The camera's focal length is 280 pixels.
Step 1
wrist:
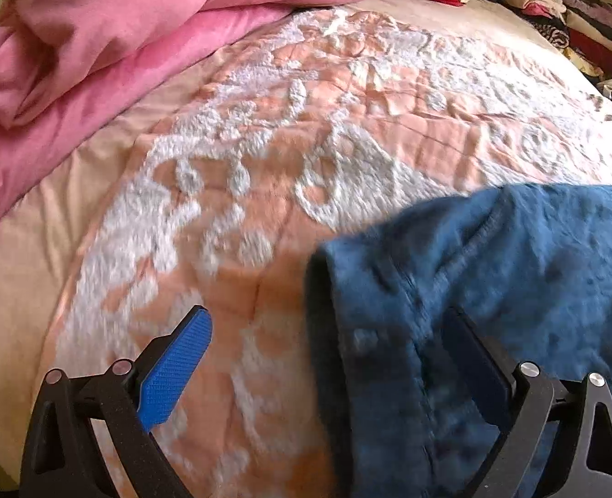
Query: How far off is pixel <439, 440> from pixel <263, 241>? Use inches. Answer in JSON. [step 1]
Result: {"estimate_in": 5.4}
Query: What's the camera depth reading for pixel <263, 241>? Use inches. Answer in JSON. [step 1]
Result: {"estimate_in": 6.3}
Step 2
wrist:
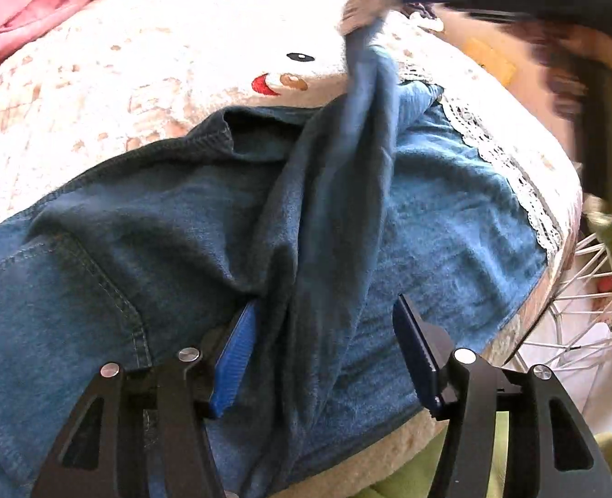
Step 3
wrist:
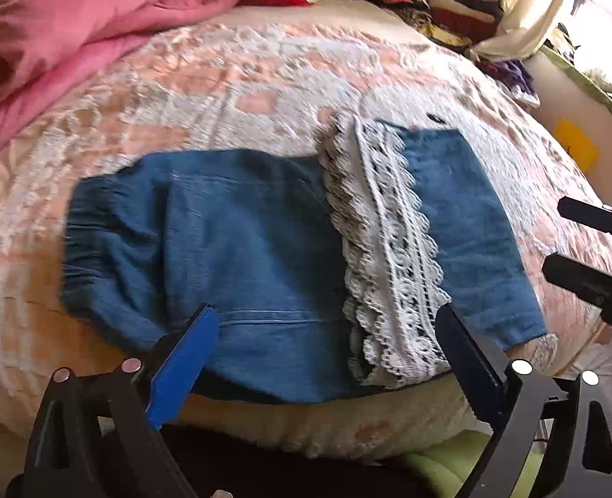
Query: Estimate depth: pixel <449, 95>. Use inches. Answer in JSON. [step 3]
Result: {"estimate_in": 15.9}
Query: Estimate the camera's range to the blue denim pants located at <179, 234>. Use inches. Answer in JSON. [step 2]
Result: {"estimate_in": 4.7}
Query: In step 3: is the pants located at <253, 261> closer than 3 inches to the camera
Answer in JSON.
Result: {"estimate": false}
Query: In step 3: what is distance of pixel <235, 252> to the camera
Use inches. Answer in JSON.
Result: {"estimate_in": 6.2}
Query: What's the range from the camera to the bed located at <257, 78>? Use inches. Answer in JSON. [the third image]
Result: {"estimate_in": 12.4}
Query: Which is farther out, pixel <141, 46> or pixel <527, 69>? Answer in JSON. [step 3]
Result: {"estimate": "pixel <527, 69>"}
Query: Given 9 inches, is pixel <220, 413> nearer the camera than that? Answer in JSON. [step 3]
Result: {"estimate": true}
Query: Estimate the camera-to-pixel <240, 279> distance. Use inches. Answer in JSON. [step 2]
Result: {"estimate_in": 4.8}
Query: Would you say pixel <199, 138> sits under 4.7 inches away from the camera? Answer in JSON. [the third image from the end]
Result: {"estimate": false}
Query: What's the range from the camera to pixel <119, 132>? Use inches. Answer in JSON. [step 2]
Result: {"estimate_in": 6.2}
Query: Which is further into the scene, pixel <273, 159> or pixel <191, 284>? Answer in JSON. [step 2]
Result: {"estimate": "pixel <273, 159>"}
